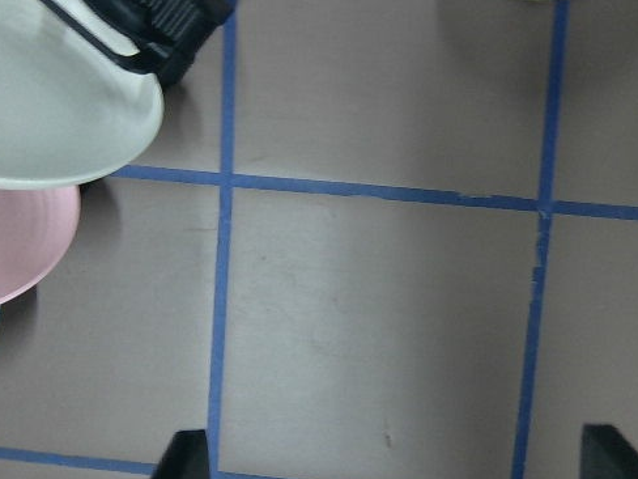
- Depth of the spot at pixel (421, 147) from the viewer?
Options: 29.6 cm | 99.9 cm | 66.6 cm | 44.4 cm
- 44.4 cm
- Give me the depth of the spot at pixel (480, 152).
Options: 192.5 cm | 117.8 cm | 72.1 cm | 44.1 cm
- 44.1 cm
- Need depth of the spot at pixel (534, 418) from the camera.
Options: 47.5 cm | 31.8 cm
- 47.5 cm
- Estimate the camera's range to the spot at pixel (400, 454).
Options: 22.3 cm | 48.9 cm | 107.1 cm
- 48.9 cm
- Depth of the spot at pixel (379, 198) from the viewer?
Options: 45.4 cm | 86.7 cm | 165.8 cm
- 45.4 cm
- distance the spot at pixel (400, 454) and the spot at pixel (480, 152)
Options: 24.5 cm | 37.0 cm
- 24.5 cm
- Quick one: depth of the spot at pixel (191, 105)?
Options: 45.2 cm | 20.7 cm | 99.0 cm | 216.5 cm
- 45.2 cm
